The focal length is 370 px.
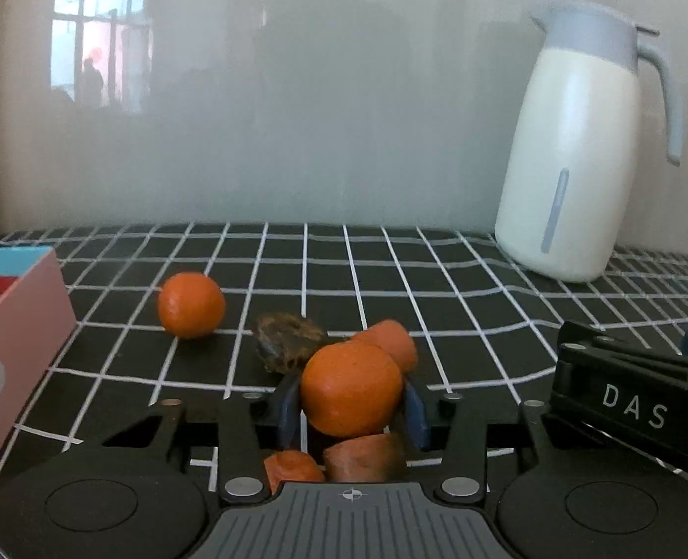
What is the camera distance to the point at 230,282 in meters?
0.265

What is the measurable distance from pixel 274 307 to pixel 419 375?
0.343 feet

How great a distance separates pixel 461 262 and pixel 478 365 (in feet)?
0.433

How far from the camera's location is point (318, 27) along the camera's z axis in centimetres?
30.2

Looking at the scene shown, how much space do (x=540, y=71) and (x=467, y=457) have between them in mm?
330

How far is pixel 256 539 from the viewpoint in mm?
46

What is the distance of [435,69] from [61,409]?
41.3cm

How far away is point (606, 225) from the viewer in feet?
0.893

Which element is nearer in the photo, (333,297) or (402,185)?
(333,297)

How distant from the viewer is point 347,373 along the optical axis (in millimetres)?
124

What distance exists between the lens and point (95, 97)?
30.8cm

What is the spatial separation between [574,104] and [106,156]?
0.472m

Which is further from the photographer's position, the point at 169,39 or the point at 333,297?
the point at 169,39

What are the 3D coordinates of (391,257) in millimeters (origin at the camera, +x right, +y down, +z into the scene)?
(41, -19, 318)

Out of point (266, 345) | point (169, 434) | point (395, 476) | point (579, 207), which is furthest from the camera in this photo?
point (579, 207)

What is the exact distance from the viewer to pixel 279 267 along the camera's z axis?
0.290 metres

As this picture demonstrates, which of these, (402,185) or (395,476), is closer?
(395,476)

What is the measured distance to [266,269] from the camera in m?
0.286

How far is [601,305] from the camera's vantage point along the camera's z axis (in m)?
0.272

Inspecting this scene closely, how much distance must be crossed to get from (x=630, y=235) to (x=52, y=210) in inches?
31.23

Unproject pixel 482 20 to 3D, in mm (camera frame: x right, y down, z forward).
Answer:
(143, -275, 299)

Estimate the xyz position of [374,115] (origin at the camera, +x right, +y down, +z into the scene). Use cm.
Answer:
(3.0, -16.6, 34.7)

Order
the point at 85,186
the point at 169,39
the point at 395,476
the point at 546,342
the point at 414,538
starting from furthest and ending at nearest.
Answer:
the point at 85,186, the point at 169,39, the point at 546,342, the point at 395,476, the point at 414,538
